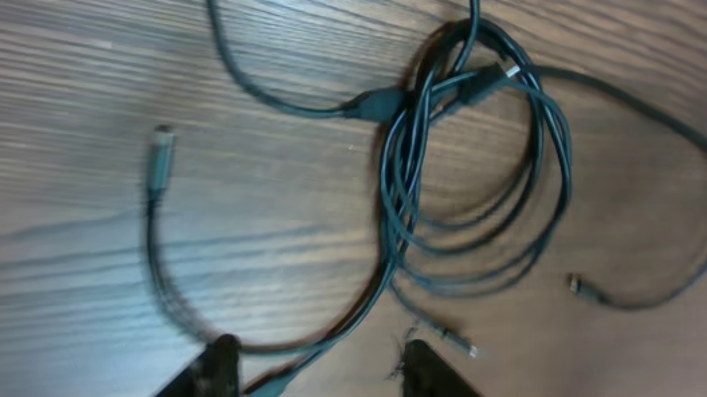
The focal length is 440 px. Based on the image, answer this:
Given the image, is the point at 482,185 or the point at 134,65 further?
the point at 482,185

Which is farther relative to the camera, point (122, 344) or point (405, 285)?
point (405, 285)

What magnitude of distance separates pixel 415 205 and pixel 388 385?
0.139 metres

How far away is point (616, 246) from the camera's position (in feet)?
1.083

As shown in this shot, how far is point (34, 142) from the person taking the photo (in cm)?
19.3

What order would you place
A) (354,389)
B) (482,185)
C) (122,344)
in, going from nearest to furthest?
(122,344), (482,185), (354,389)

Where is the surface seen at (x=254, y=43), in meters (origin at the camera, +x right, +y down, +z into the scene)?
(-0.048, -0.075, 0.209)

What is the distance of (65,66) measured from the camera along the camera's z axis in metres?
0.188

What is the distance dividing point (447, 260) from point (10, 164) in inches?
9.77

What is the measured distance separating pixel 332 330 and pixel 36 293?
0.168 metres

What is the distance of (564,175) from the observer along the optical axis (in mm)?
282

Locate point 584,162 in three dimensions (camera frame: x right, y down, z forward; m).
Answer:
(0.151, -0.023, 0.295)

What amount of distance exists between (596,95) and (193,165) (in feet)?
0.804

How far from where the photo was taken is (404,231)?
0.260 meters

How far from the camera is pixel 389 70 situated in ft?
0.768

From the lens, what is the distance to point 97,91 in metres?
0.195

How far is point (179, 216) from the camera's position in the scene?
226mm

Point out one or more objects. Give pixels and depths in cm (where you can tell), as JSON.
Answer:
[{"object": "counter", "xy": [31, 43], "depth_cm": 18.1}, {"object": "little plug", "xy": [162, 137], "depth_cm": 21.0}, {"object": "cables", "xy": [535, 134]}]
